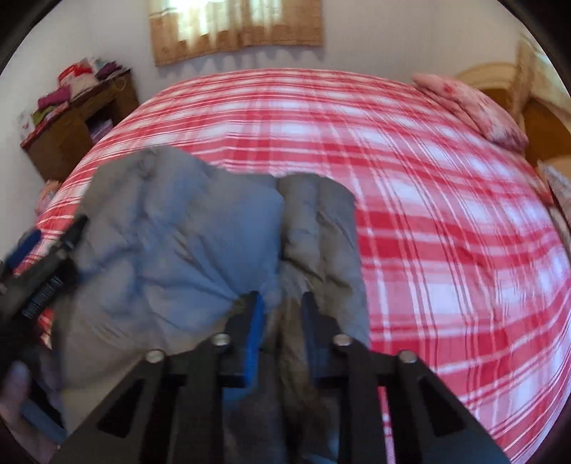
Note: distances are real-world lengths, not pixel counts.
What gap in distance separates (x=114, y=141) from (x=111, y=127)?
1558mm

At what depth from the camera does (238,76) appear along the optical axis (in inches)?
31.48

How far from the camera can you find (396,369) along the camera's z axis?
0.191ft

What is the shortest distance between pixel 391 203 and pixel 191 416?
0.315 meters

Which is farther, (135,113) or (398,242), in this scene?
(135,113)

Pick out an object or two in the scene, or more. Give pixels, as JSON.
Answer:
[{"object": "wooden headboard", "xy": [536, 118]}, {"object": "jacket", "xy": [186, 243]}]

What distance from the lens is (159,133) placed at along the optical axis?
452 mm

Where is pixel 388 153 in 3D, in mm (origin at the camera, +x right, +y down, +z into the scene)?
(213, -173, 353)

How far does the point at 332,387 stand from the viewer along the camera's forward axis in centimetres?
6.2

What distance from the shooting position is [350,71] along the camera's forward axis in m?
1.445

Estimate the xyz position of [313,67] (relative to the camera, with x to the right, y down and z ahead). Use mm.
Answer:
(328, -1589, 1471)

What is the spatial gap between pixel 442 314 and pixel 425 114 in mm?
711

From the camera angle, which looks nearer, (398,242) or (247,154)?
(398,242)

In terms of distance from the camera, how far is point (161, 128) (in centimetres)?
47.0

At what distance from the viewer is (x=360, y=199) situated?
281 mm

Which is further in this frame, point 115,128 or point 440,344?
point 115,128

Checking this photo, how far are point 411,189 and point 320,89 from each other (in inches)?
21.72

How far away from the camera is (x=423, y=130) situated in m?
0.438
